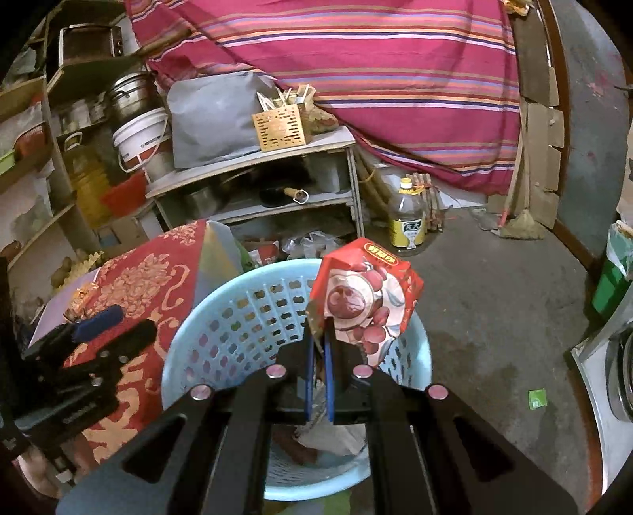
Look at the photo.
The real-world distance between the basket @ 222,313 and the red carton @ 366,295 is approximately 0.201m.
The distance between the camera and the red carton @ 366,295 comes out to 0.131m.
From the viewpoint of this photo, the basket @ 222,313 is 0.269m away.
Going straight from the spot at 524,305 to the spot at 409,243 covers 0.563m.
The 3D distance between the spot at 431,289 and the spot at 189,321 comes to 0.849m.
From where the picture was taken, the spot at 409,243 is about 0.977m away.
